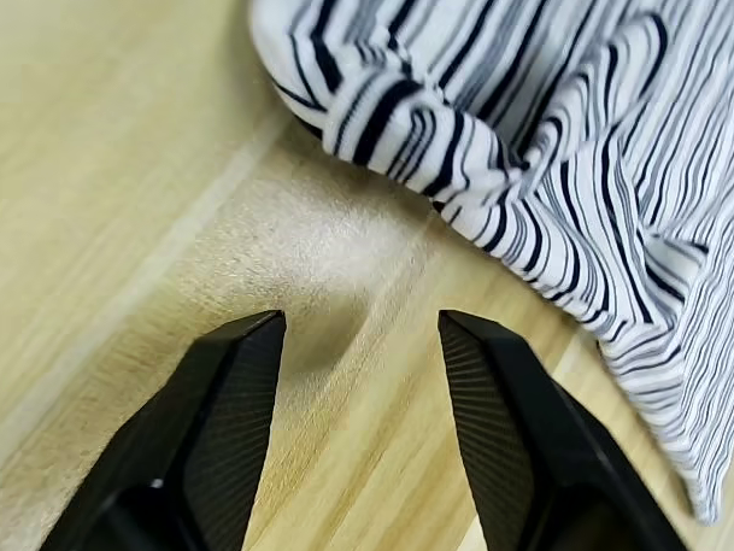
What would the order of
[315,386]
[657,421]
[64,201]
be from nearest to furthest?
[64,201] → [315,386] → [657,421]

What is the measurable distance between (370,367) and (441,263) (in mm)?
44

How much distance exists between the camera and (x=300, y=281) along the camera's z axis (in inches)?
4.20

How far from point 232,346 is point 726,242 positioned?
0.834 ft

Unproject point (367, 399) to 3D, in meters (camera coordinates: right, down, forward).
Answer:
(0.000, 0.043, 0.123)

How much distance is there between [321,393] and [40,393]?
6.9 cm

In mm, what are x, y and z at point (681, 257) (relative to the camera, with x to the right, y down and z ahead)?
(143, -8, 167)

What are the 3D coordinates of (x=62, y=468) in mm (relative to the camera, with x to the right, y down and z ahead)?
(-72, 46, 84)

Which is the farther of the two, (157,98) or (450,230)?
(450,230)

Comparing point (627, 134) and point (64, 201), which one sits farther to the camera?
point (627, 134)

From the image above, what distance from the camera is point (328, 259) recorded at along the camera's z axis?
11.0 cm

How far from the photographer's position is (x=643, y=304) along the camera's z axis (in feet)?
0.53

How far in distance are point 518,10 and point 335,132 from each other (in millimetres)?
67

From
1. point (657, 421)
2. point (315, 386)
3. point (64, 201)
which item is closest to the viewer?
point (64, 201)

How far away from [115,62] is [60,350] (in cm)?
6.5

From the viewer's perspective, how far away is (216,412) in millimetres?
60

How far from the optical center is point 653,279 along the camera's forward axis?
0.540ft

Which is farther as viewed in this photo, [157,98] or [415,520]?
[415,520]

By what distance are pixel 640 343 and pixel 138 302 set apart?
0.20 metres

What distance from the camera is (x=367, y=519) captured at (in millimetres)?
128

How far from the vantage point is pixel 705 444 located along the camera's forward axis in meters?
0.22

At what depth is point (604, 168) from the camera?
0.14m

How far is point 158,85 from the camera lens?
0.282ft
